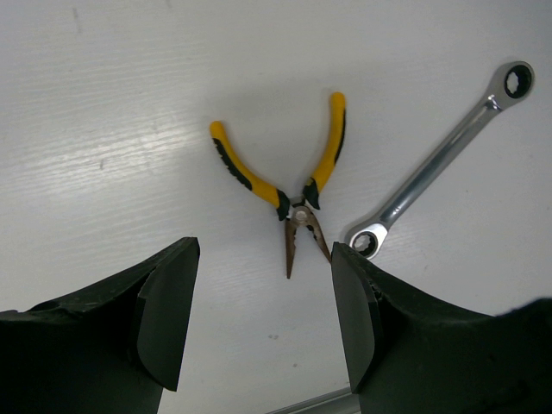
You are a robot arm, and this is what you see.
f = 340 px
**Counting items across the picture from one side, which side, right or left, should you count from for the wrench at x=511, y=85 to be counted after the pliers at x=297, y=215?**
left

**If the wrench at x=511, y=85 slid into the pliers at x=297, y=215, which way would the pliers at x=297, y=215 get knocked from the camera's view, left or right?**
left

